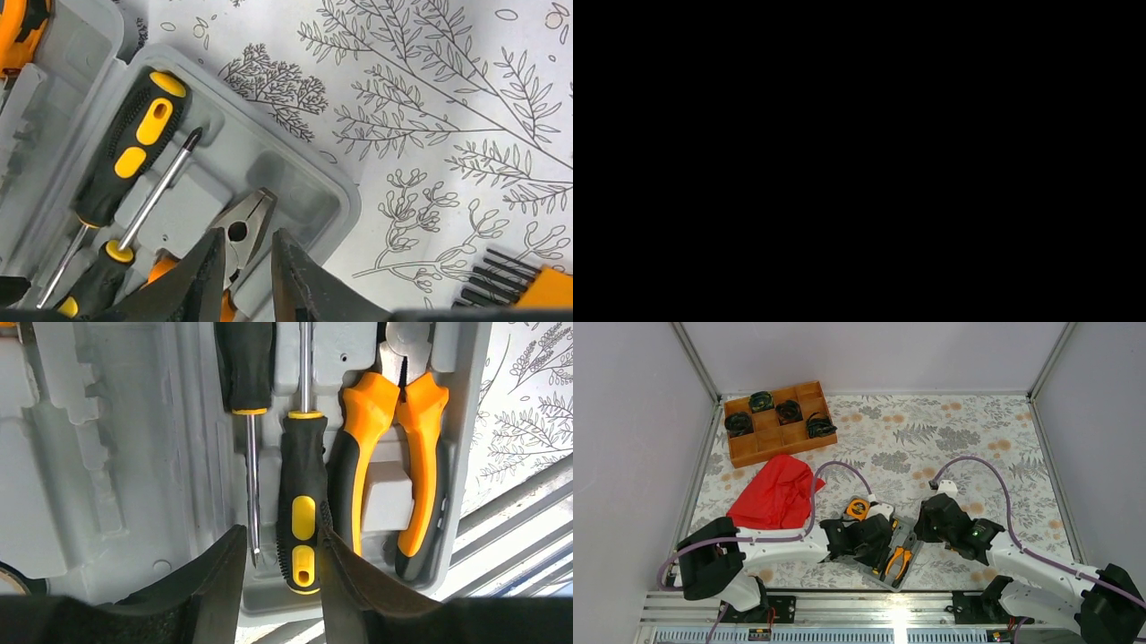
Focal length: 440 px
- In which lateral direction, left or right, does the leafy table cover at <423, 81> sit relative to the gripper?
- Right.
